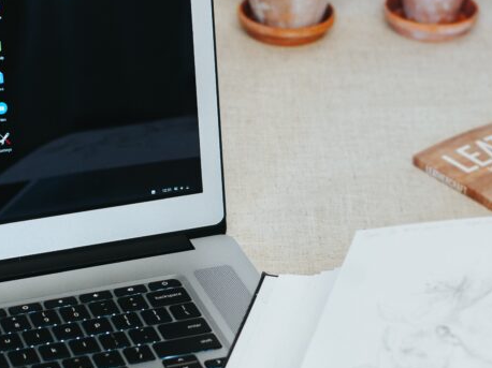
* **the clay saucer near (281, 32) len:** 0.07 m.
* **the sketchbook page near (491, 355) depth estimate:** 0.97 m.
